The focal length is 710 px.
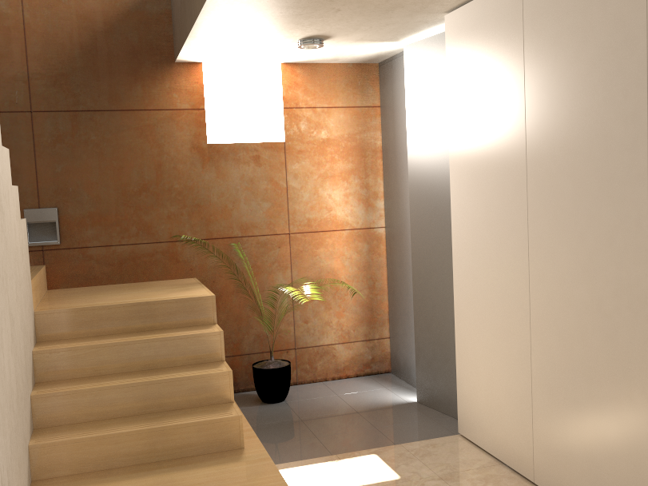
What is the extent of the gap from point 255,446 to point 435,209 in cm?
194

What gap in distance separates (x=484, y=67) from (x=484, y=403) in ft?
6.00

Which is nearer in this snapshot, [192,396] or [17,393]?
[17,393]

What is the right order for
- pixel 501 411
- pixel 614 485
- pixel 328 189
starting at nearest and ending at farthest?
1. pixel 614 485
2. pixel 501 411
3. pixel 328 189

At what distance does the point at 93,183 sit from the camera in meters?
5.10

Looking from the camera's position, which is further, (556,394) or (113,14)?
(113,14)

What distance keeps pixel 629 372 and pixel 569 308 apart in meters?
0.43

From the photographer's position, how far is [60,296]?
4.67 metres

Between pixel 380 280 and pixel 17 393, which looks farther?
pixel 380 280

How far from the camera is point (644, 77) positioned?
263cm

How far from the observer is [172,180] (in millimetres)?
5263

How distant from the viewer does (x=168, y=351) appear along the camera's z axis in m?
4.09

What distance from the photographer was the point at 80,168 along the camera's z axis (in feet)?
16.6

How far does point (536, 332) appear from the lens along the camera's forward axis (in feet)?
11.2

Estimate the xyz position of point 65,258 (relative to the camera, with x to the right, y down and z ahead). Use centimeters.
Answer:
(-185, 11, 508)

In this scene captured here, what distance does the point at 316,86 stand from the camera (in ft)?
18.2

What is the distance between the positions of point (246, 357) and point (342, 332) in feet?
2.63

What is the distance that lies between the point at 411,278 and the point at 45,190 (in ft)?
8.92

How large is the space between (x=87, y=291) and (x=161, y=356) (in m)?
1.10

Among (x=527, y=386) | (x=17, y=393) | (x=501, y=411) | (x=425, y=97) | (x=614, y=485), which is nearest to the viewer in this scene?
(x=614, y=485)

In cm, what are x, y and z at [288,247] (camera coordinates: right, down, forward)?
(-28, 3, 555)

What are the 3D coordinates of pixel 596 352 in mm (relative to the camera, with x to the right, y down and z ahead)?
(1155, 466, 2995)

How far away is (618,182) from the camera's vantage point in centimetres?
280
